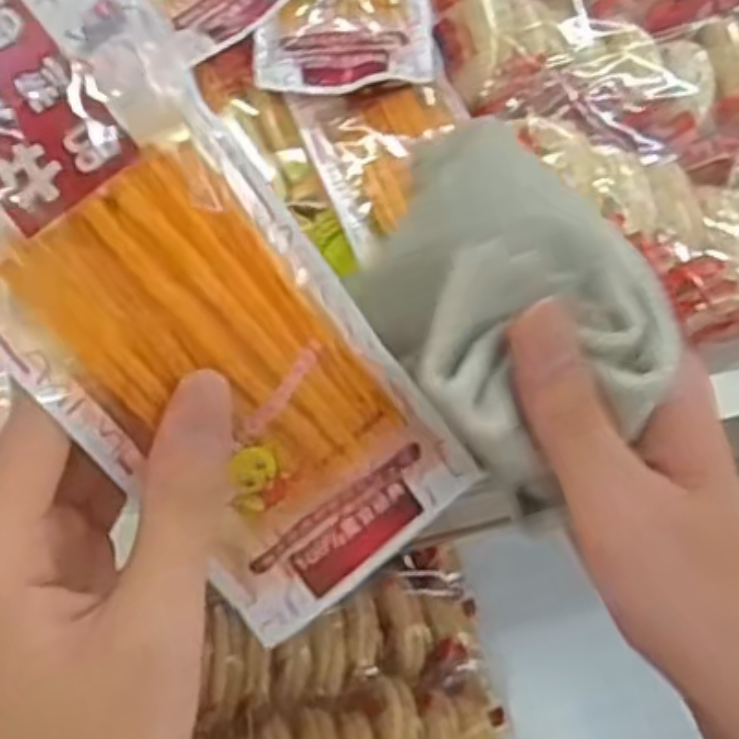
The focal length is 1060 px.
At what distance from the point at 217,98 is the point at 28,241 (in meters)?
0.270

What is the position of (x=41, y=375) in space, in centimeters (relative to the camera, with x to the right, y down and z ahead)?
(-8.2, 0.1, 26.3)

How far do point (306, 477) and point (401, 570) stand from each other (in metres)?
0.379

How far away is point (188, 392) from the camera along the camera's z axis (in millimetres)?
274

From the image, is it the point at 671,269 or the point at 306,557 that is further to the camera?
the point at 671,269

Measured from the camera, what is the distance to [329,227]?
46.7 centimetres

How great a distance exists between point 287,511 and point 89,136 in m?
0.124

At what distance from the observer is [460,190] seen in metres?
0.307

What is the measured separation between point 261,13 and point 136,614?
1.051ft

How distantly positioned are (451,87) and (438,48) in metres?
0.024

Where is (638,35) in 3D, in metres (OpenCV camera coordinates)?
(0.130, -0.161, 0.501)

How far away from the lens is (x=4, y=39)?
0.233 m

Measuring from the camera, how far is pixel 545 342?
0.941 feet

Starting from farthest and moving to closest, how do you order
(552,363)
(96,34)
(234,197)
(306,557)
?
(306,557), (552,363), (234,197), (96,34)

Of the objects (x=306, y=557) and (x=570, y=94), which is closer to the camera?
(x=306, y=557)

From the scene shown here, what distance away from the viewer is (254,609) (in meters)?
0.327

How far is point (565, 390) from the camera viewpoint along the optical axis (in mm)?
293

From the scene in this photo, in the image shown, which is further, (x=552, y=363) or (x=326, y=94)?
(x=326, y=94)

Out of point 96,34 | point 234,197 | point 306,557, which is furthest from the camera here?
point 306,557

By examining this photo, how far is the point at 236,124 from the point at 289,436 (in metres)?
0.240

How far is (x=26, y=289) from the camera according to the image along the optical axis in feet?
0.825

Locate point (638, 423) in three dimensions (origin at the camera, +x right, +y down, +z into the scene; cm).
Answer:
(7.5, 1.4, 30.3)

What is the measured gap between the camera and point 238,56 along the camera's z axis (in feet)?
1.634
